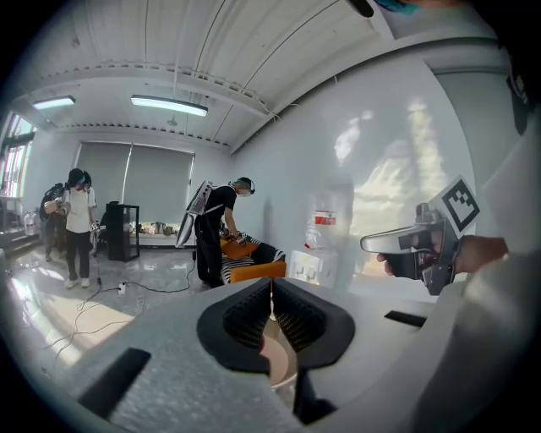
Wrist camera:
Q: How far back from point [293, 180] is point [258, 194] along the optical axis? Roughly is fine.
A: Around 0.7 metres
Q: Check whether the distance from the camera to point [237, 117] is below 1 metre.
A: No
Q: Is point [289, 242] nearer to the camera than point [253, 157], or the other way round?
A: Point [289, 242]
